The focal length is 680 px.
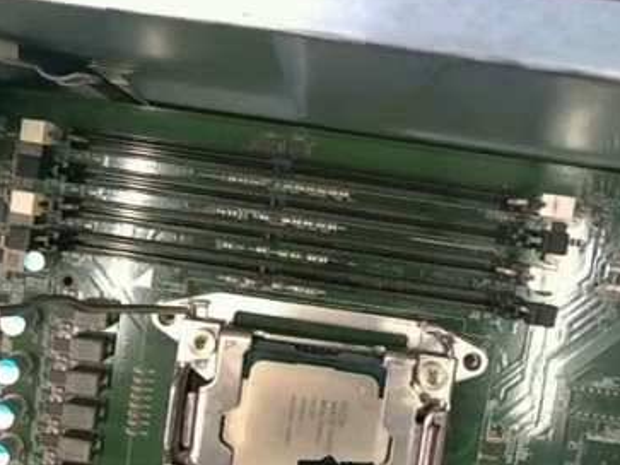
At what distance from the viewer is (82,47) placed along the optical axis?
0.16 metres

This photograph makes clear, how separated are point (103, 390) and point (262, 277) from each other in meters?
0.06

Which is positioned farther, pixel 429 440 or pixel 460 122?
pixel 429 440

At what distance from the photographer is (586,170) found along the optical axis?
8.10 inches

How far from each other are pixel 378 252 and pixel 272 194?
0.04m

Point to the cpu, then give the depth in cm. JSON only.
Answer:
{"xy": [301, 414], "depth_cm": 20.4}

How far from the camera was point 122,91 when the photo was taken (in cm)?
20.7

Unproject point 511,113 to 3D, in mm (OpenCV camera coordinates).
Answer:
(43, -25, 144)

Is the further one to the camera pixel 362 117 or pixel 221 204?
pixel 221 204

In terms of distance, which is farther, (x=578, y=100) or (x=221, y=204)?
(x=221, y=204)

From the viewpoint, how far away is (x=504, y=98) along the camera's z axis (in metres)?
0.13

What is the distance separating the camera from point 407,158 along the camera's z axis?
0.21 m

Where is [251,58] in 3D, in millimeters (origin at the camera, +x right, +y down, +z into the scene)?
(-12, -37, 144)

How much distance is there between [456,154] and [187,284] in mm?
92

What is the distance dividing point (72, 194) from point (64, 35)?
0.07 m

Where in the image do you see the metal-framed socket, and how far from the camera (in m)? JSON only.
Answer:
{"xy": [198, 436], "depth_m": 0.205}

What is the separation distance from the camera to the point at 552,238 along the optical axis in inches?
7.57

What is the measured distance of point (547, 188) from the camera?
207 millimetres

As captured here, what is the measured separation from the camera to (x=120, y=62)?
0.18m
